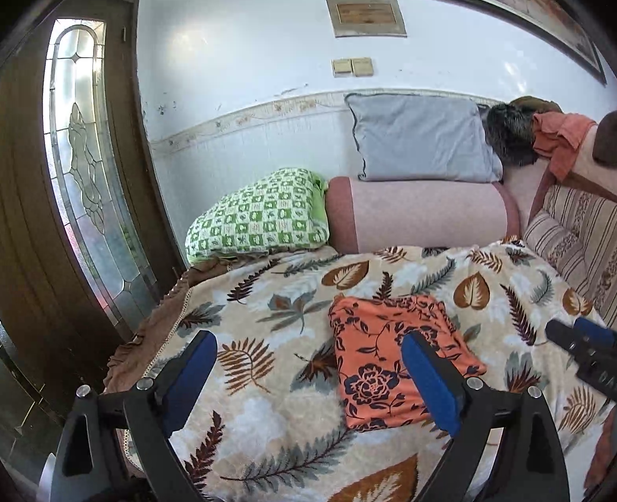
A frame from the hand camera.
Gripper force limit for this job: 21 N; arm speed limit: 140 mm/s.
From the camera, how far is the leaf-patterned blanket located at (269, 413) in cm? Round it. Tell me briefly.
About 32 centimetres.
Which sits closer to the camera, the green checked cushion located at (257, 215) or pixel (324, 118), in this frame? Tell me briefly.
Should be the green checked cushion located at (257, 215).
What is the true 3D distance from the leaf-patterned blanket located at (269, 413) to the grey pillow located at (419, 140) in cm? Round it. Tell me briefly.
It's about 97 centimetres.
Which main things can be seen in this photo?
blanket, cushions, bolster, folded cloth, glass-paned door, wall switches, gripper fingers
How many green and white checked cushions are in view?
There is one green and white checked cushion.
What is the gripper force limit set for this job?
21 N
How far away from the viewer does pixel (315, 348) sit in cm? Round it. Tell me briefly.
Depth: 45 centimetres.
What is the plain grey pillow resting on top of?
the pink bolster
